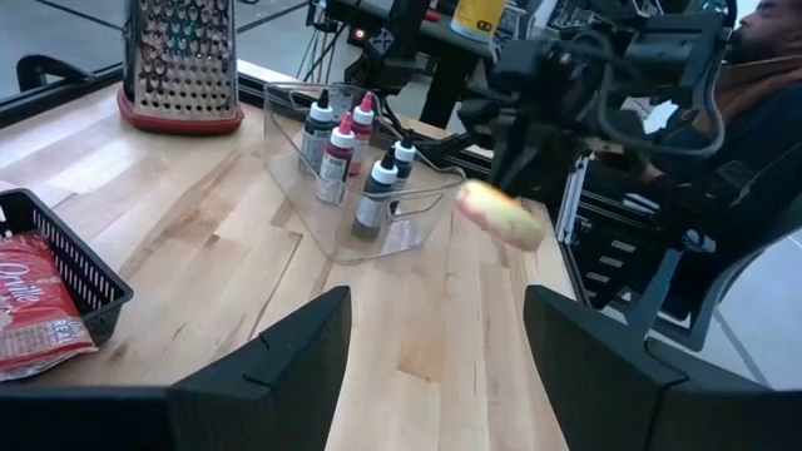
For someone behind the camera facing the same way, is the red popcorn bag near 45,337 on their left-hand side? Format: JSON
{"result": "yes"}

Of the gripper's left or right sides in the wrist camera view, which one lacks the pale round bun? Format: JSON
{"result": "left"}

